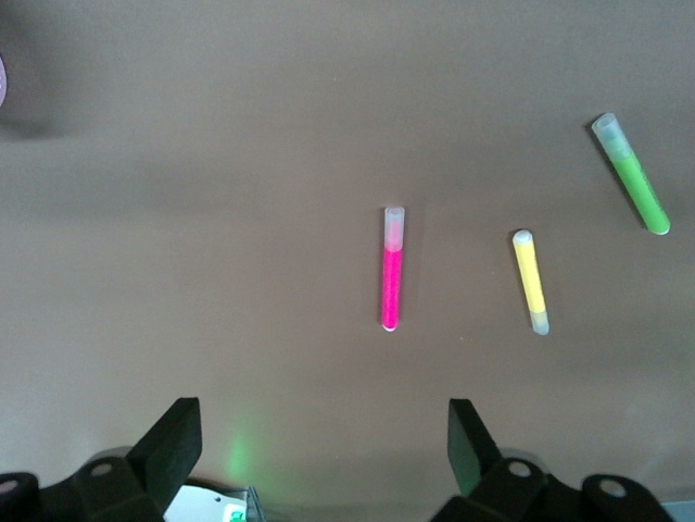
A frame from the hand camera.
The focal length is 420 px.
fingertips to the pink marker at (394, 216), forward component along the gripper's axis only?
1. 0.277 meters
2. 0.176 meters
3. 0.111 meters
4. 0.071 meters
2

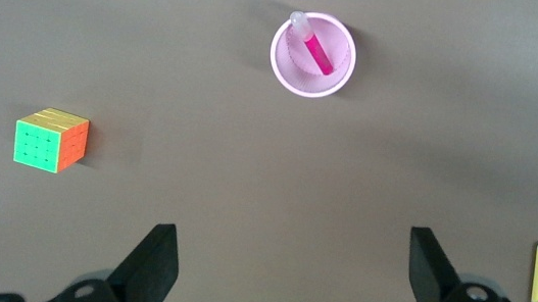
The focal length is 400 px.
fingertips to the pink marker at (302, 28), forward component along the gripper's axis only?
1. 0.250 meters
2. 0.546 meters
3. 1.196 meters
1

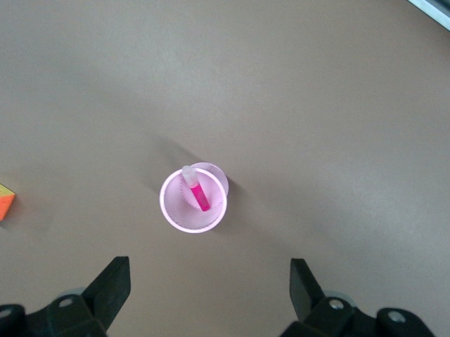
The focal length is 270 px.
fingertips to the pink marker at (188, 172), forward component along the gripper's axis only?
1. 0.265 meters
2. 0.381 meters
3. 0.128 meters
4. 0.184 meters
4

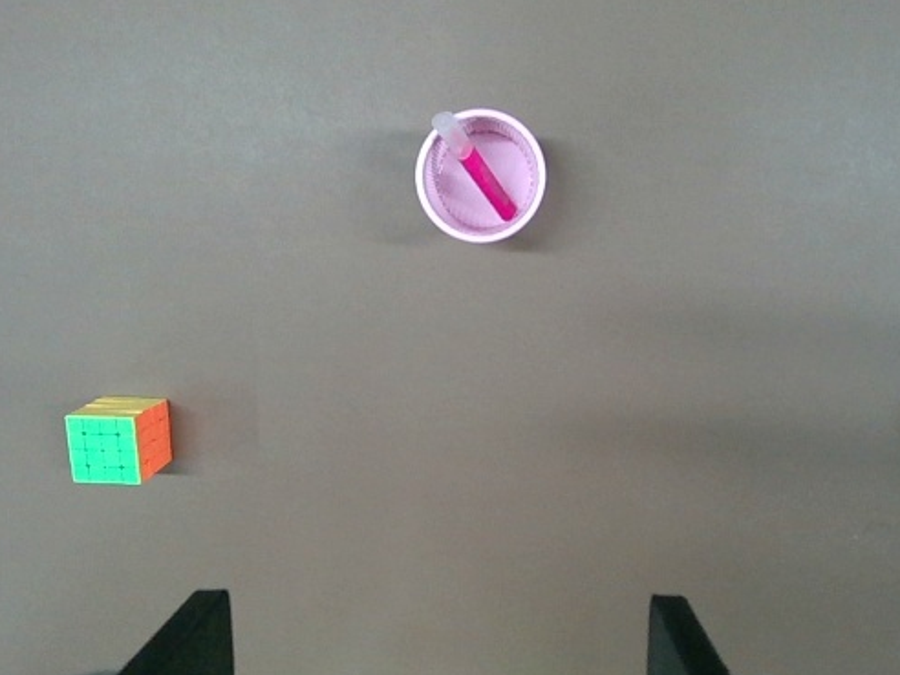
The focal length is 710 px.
fingertips to the pink marker at (445, 123), forward component along the gripper's axis only?
1. 0.324 meters
2. 0.159 meters
1

